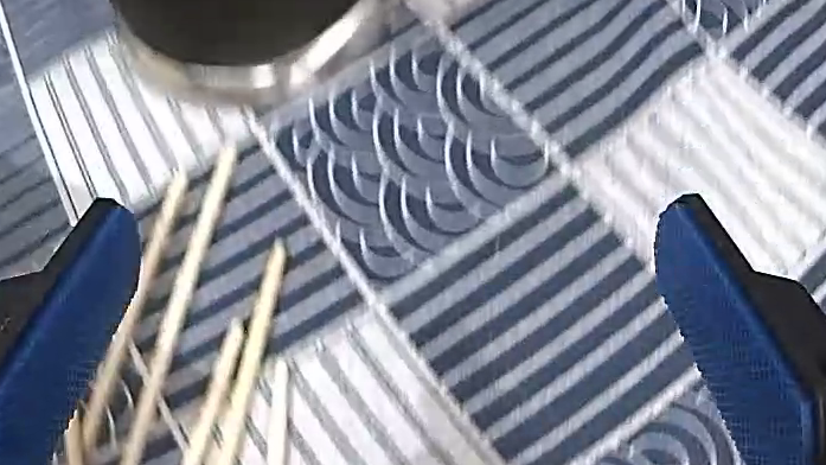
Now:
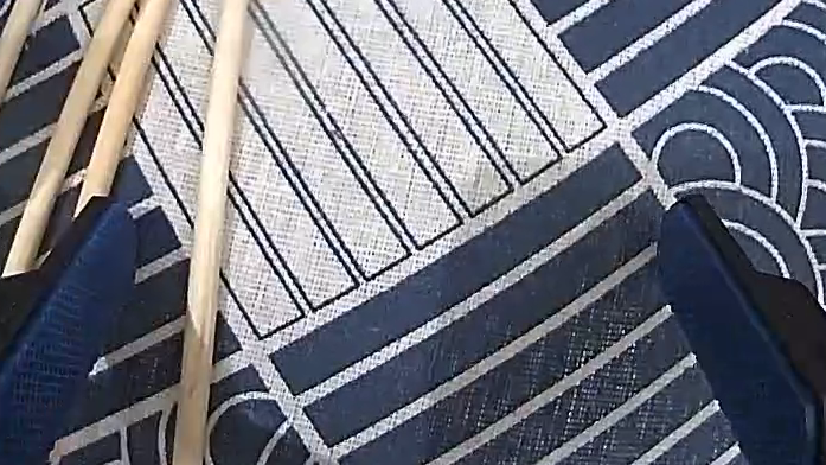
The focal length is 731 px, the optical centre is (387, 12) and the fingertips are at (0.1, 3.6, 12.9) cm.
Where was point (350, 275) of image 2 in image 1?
out of view
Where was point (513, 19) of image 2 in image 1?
[458, 436]
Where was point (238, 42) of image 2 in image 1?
[282, 451]
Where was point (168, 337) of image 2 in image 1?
out of view
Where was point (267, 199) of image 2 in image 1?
out of view
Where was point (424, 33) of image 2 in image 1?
[400, 446]
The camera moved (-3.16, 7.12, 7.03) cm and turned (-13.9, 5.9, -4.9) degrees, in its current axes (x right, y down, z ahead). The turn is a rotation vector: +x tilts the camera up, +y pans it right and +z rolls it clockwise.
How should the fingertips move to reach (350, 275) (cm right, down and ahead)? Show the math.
In image 1: out of view, so can't triangulate
Depth by eye ≈ 11.7 cm
Right of the camera ≈ -0.6 cm
Down from the camera ≈ 4.4 cm
Offset = (right, down, depth) − fingertips = (-0.6, 4.4, 11.7) − (0.1, 3.6, 12.9) = (-0.7, 0.8, -1.2) cm
Between the fingers? yes
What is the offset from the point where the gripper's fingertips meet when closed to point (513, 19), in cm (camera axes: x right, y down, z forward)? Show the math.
In image 1: (458, 436)
Lens distortion: too large to triangulate
Depth by eye ≈ 13.5 cm
Right of the camera = (x − centre x) × depth / focal length = (513 − 387) × 13.5 / 731 = 2.3 cm
Down from the camera = (y − centre y) × depth / focal length = (19 − 12) × 13.5 / 731 = 0.1 cm
Offset = (right, down, depth) − fingertips = (2.3, 0.1, 13.5) − (0.1, 3.6, 12.9) = (2.2, -3.5, 0.6) cm
Between the fingers? no
